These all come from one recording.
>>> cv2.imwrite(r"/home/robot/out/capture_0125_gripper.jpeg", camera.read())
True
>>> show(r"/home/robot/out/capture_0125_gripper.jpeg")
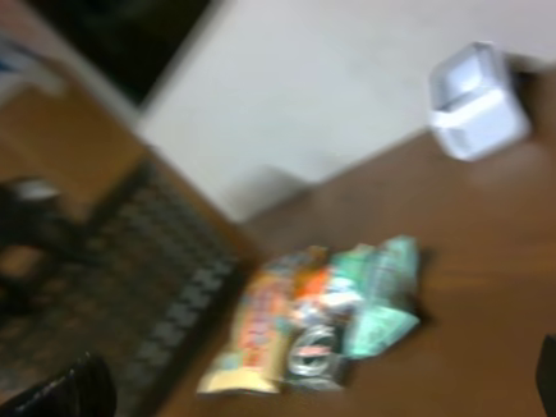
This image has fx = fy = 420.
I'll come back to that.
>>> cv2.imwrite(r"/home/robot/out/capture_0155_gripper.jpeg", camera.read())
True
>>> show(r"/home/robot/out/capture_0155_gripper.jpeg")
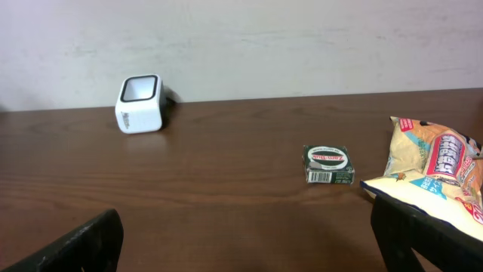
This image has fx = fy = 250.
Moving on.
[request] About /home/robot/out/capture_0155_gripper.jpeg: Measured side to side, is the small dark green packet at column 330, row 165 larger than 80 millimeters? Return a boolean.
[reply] false
